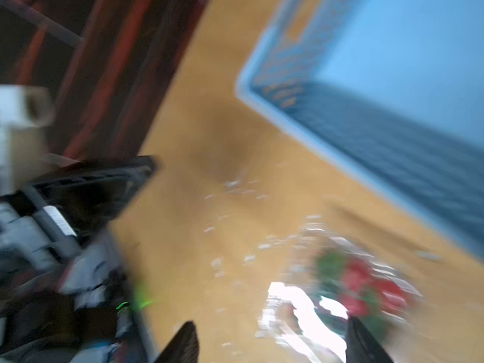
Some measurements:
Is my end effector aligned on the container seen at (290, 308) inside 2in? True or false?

false

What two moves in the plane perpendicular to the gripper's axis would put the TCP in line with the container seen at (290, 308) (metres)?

0.027m right and 0.127m down.

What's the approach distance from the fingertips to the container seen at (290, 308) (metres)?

0.116m forward.

